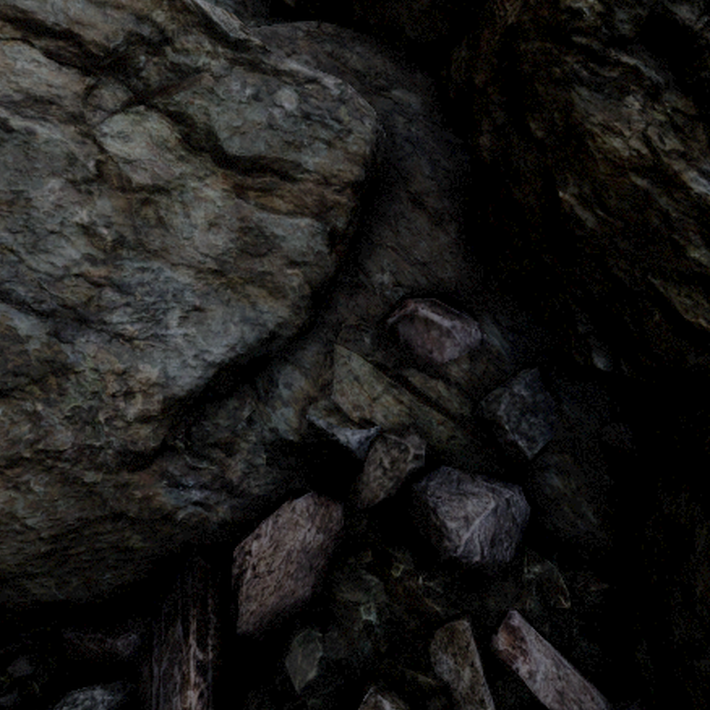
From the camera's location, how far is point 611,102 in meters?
2.77

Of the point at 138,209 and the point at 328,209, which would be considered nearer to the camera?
the point at 138,209

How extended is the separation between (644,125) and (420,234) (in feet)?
6.01

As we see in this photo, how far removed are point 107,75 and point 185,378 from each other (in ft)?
5.94

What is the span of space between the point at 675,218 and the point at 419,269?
1844 millimetres

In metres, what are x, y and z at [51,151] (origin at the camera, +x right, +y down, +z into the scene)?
(-1.60, -1.10, 2.90)

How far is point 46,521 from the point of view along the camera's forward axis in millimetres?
3056

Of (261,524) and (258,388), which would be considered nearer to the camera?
(261,524)

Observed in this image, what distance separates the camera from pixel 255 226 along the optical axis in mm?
3425

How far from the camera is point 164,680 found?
8.96ft

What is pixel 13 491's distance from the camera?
2987mm

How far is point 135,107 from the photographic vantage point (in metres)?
3.11

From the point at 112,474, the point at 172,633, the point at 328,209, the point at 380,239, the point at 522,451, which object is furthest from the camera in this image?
the point at 380,239

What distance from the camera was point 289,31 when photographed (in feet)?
16.6

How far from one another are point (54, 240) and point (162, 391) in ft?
3.26

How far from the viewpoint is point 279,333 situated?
353 centimetres

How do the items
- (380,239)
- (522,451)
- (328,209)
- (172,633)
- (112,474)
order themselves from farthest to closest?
(380,239)
(328,209)
(522,451)
(112,474)
(172,633)

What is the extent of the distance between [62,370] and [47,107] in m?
1.41

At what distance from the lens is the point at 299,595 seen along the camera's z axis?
3.07m

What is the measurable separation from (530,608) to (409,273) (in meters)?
2.39

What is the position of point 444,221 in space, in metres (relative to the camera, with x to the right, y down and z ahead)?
(0.76, -1.12, 4.18)

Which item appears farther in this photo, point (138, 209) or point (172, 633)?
point (138, 209)

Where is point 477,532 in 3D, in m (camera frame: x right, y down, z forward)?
(0.72, 1.01, 3.02)
